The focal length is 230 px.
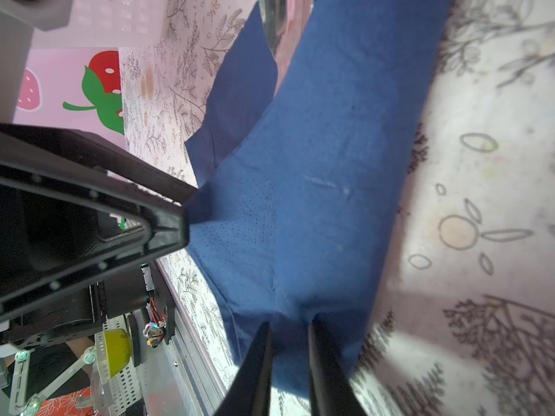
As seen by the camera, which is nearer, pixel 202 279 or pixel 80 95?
pixel 202 279

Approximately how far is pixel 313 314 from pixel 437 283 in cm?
5.1

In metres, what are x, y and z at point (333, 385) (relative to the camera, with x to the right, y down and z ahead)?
(0.015, 0.045, 0.063)

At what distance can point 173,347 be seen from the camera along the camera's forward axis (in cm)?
32.6

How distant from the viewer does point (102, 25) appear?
0.640 feet

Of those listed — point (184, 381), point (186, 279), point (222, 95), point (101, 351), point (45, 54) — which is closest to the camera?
point (222, 95)

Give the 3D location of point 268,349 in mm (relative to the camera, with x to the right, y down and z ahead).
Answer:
(-3, 46, 83)

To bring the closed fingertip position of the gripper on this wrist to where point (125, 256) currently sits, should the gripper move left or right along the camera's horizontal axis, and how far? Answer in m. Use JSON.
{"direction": "left", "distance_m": 0.065}

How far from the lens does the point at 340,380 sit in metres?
0.064

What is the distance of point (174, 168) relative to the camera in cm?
26.0

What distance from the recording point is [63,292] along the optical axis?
93 millimetres

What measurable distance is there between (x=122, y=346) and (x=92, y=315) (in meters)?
0.423

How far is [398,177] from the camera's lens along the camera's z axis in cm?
7.1

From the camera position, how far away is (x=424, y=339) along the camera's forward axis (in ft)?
0.237

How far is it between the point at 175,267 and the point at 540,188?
1.048 feet

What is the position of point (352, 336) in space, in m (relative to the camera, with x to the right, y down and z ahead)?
(0.029, 0.046, 0.090)

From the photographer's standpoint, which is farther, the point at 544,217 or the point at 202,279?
the point at 202,279

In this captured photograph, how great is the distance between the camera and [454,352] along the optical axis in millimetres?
66

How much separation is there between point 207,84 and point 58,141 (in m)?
0.095

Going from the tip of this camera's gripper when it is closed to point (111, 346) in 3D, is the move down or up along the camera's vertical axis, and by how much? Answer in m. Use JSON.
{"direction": "down", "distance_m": 0.294}

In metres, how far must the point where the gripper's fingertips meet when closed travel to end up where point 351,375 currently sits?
0.032

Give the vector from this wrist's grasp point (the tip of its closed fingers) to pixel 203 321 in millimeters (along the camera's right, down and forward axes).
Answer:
(-77, 57, 144)

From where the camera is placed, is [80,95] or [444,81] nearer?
[444,81]

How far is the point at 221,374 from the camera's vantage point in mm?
216

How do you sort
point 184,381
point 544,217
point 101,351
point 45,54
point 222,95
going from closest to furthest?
1. point 544,217
2. point 222,95
3. point 184,381
4. point 45,54
5. point 101,351

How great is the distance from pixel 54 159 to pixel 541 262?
144 millimetres

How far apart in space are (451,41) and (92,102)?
2.149 ft
